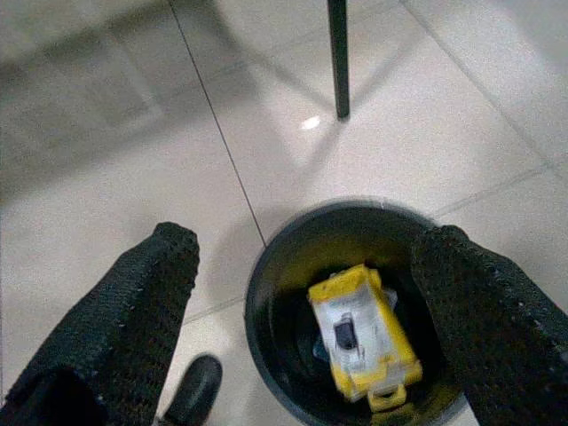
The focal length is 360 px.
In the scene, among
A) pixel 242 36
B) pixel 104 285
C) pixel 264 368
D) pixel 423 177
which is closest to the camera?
pixel 104 285

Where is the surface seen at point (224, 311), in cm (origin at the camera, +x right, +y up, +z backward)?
(-10.2, -18.1, -62.5)

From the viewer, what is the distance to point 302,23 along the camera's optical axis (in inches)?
34.34

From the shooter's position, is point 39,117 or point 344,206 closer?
point 344,206

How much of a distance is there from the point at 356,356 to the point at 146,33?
943mm

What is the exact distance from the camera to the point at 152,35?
37.63 inches

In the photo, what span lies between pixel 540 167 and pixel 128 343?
2.573 ft

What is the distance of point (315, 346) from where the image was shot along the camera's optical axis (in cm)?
53.6

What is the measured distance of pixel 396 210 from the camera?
0.391m

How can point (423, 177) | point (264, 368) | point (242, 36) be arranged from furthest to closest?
1. point (242, 36)
2. point (423, 177)
3. point (264, 368)

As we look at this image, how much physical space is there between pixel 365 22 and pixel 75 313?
3.061 feet

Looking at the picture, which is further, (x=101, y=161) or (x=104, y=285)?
(x=101, y=161)

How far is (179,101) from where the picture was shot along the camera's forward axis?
2.768 ft

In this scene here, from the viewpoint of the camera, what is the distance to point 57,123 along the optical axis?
2.933 ft

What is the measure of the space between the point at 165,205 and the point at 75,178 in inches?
10.04

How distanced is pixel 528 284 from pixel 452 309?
0.065ft

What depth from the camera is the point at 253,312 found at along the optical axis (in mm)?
388

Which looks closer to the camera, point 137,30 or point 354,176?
point 354,176

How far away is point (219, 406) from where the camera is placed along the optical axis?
0.568m

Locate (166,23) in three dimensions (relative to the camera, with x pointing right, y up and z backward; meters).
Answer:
(-0.314, 0.495, -0.964)

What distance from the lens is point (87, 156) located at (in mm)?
840

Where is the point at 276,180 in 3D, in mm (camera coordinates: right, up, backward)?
(-14, 54, -717)

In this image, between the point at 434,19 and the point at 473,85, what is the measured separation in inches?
7.93
